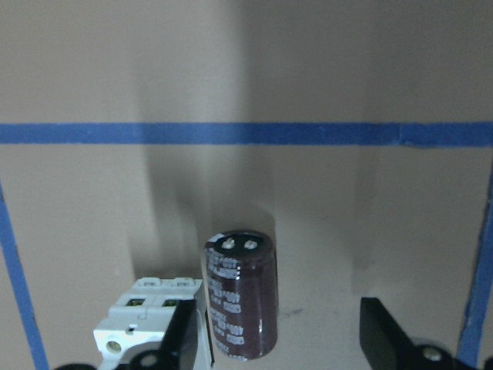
Straight-line range from the fingertips to the white breaker: 2.3 in.
With respect to the fingers, the capacitor is located on the left.
Measured from the camera, the capacitor is 6.4 in away.
Relative to where the jaws point in the wrist view, the capacitor is 0.3 in up.
